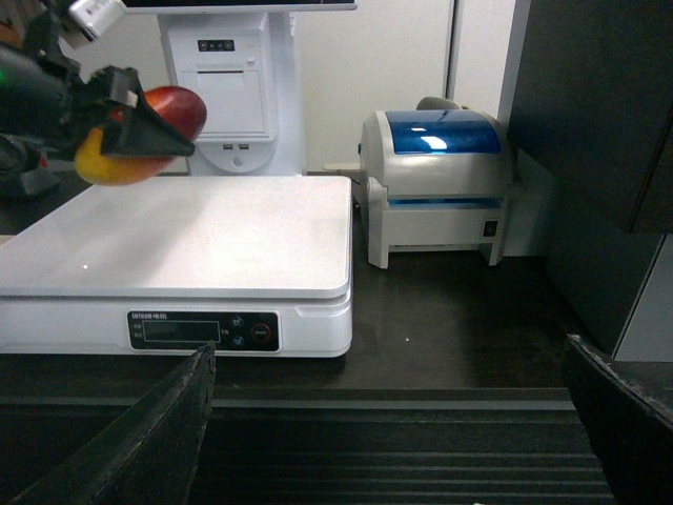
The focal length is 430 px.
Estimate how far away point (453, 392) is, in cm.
38.2
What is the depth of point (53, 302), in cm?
36.7
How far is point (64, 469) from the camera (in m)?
0.065
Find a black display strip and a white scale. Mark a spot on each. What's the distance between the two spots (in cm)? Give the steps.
Black display strip: at (162, 330), depth ≈ 36.7 cm
White scale: at (162, 265), depth ≈ 38.7 cm
Offset across the image ≈ 5.7 cm
Depth offset = 38.7 - 36.7 = 2.0 cm
Straight-line distance = √(offset across the image² + depth offset²) = √(5.7² + 2.0²) = 6.0 cm
